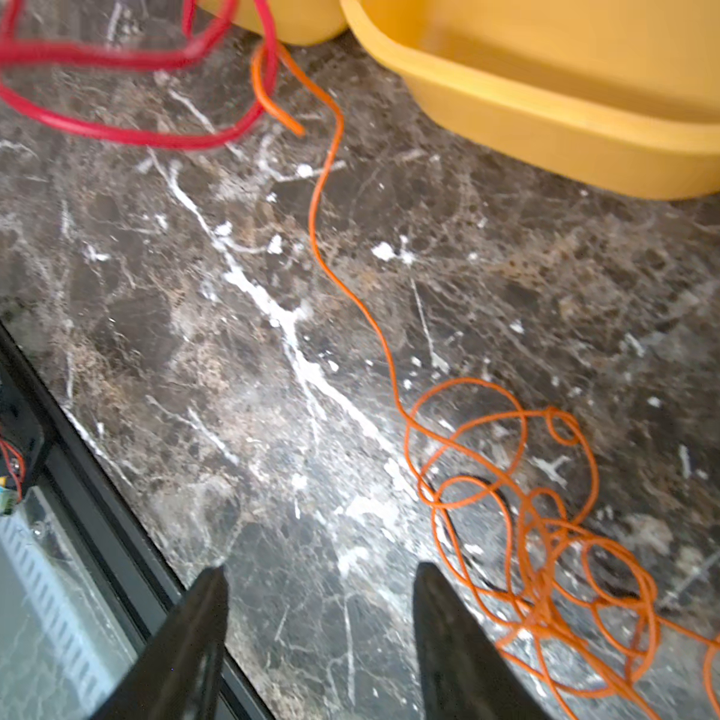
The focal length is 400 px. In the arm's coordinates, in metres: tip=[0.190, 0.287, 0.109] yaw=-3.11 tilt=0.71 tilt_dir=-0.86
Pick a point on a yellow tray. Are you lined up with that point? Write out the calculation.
Yellow tray: pixel (657, 98)
Going straight down, the gripper lands at: (420, 490)
Error right in the image ≈ 0.089 m
Error up in the image ≈ 0.139 m
Image right, in the arm's axes = (cos(yaw), sin(yaw)) = (cos(-3.11), sin(-3.11)) = (-1.000, -0.032)
Image up, in the arm's axes = (-sin(yaw), cos(yaw)) = (0.032, -1.000)
Move = error right × image right + error up × image up = 0.089 × (-1.000, -0.032) + 0.139 × (0.032, -1.000) = (-0.085, -0.142) m
Target = tip + move = (0.190, 0.287) + (-0.085, -0.142) = (0.105, 0.145) m
Length of the move = √((-0.085)² + (-0.142)²) = 0.165 m
Lined up (within 0.02 m)? 0.165 ≥ 0.02, so no
